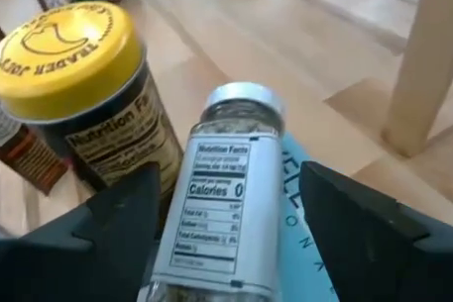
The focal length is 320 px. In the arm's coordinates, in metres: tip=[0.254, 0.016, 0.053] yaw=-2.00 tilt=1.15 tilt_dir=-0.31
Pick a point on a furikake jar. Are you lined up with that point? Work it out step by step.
Furikake jar: pixel (225, 192)
Going straight down, the gripper lands at: (244, 202)
Gap right in the picture ≈ -0.007 m
Gap up in the picture ≈ 0.006 m
Picture right, in the arm's axes = (cos(yaw), sin(yaw)) = (cos(-2.00), sin(-2.00)) = (-0.416, -0.909)
Picture up, in the arm's axes = (-sin(yaw), cos(yaw)) = (0.909, -0.416)
Move = gap right × picture right + gap up × picture up = -0.007 × (-0.416, -0.909) + 0.006 × (0.909, -0.416) = (0.008, 0.004) m
New position = tip + move = (0.254, 0.016) + (0.008, 0.004) = (0.262, 0.020) m
Distance to move = √(0.008² + 0.004²) = 0.009 m
Lined up (within 0.02 m)? 0.009 < 0.02, so yes
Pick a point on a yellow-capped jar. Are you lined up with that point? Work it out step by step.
Yellow-capped jar: pixel (76, 84)
Going straight down, the gripper lands at: (244, 202)
Gap right in the picture ≈ -0.034 m
Gap up in the picture ≈ 0.005 m
Picture right, in the arm's axes = (cos(yaw), sin(yaw)) = (cos(-2.00), sin(-2.00)) = (-0.416, -0.909)
Picture up, in the arm's axes = (-sin(yaw), cos(yaw)) = (0.909, -0.416)
Move = gap right × picture right + gap up × picture up = -0.034 × (-0.416, -0.909) + 0.005 × (0.909, -0.416) = (0.019, 0.029) m
New position = tip + move = (0.254, 0.016) + (0.019, 0.029) = (0.273, 0.045) m
Distance to move = √(0.019² + 0.029²) = 0.035 m
Lined up (within 0.02 m)? 0.035 ≥ 0.02, so no
